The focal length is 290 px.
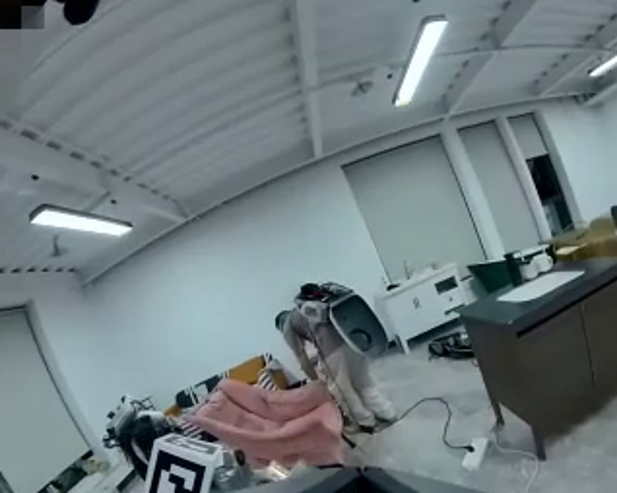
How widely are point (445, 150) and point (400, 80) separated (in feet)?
6.31

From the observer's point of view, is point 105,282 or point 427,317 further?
point 105,282

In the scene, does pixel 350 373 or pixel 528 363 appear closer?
pixel 528 363

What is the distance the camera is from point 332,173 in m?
4.13

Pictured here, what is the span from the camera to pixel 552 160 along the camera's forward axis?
4072mm

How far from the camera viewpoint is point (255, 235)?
4077 millimetres

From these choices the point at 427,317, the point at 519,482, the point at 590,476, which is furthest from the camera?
the point at 427,317

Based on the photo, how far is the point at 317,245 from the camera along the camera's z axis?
13.074 feet

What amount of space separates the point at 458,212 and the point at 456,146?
99.1 cm

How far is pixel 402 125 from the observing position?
3931 millimetres

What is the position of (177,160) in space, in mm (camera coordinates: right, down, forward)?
(-1328, -909, 3065)

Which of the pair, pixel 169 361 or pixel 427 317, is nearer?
pixel 427 317

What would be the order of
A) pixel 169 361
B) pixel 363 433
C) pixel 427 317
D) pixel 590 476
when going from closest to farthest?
pixel 590 476 < pixel 363 433 < pixel 427 317 < pixel 169 361

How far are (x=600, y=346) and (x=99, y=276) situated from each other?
5.61m

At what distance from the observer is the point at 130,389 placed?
391.3 cm

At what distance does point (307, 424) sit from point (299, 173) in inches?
135.21

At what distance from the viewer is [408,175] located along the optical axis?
412.5 centimetres

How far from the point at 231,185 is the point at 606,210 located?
5930 mm

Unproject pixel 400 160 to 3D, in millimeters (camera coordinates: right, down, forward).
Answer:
(1265, -1275, 4174)

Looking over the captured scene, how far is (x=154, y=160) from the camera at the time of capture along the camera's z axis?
2.86 meters

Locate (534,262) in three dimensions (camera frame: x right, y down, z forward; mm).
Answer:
(1190, 22, 1305)

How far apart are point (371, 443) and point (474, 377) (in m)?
0.99

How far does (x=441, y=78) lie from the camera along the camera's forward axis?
10.952 ft
